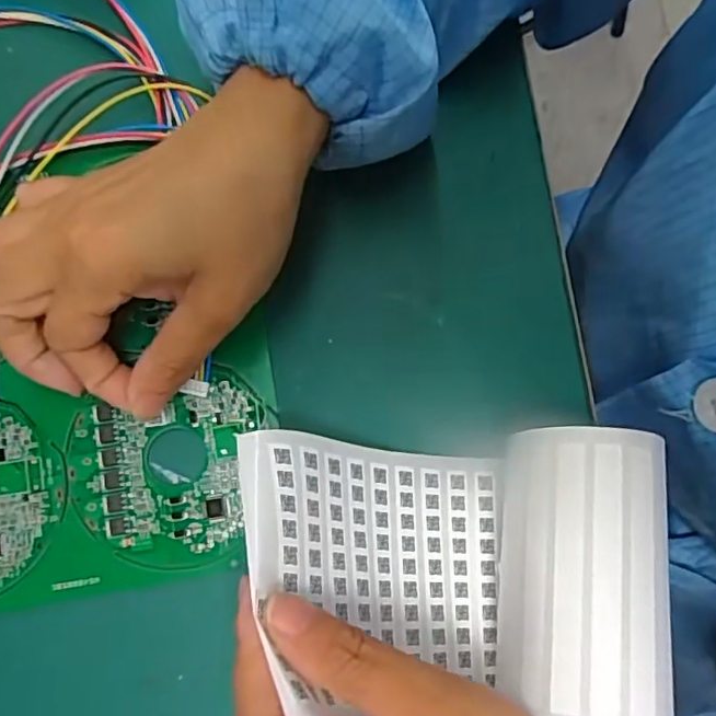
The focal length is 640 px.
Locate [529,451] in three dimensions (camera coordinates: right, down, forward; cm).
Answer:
(5.7, 3.2, 20.8)

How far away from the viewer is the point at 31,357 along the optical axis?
0.227 meters

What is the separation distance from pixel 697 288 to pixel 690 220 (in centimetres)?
2.9

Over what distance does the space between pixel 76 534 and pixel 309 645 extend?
11.9 centimetres

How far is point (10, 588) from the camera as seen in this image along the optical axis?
8.97 inches

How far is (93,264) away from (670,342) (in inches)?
8.58

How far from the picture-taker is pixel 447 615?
0.218 m

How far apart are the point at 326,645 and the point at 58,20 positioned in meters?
0.288

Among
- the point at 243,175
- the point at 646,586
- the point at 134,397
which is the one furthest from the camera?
the point at 134,397

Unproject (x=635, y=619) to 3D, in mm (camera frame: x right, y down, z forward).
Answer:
(84, 79, 185)

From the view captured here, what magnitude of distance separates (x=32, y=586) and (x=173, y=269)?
131 mm

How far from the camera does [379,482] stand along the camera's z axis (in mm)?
226

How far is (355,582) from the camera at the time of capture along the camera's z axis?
7.89 inches

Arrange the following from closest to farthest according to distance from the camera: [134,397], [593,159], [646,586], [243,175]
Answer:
[646,586], [243,175], [134,397], [593,159]

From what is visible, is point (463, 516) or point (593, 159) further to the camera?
point (593, 159)

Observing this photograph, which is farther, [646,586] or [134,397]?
[134,397]

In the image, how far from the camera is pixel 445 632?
0.706ft

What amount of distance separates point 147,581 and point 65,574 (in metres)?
0.031

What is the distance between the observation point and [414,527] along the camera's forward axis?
22.6 centimetres

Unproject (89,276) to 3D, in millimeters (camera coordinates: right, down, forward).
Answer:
(-84, -25, 201)

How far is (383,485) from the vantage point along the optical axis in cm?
22.6

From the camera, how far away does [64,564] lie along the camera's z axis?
0.230 metres

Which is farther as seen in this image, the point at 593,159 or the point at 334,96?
the point at 593,159
